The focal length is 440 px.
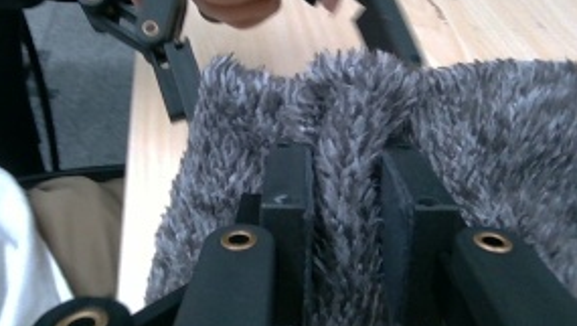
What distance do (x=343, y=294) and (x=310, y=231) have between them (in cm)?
1.8

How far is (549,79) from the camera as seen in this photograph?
97 millimetres

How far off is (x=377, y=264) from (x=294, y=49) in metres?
0.283

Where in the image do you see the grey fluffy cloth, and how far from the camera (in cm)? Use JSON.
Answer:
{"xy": [474, 128], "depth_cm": 9.7}

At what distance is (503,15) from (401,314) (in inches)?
14.98

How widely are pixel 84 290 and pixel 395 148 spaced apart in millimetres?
285

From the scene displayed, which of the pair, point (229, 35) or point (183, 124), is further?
point (229, 35)

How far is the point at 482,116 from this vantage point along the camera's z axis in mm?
97

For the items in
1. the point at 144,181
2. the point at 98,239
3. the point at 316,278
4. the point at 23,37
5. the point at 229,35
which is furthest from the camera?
the point at 23,37

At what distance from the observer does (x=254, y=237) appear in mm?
71

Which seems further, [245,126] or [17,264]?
[17,264]

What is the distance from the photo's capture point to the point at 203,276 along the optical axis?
0.063 metres

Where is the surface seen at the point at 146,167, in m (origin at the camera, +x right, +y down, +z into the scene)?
(-0.089, 0.002, 0.277)

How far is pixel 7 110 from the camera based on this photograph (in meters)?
0.457

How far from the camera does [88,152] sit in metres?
1.143

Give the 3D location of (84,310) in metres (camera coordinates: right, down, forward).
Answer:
(-0.028, 0.020, 0.062)

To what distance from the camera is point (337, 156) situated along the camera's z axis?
92 mm

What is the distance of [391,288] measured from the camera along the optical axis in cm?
8.5
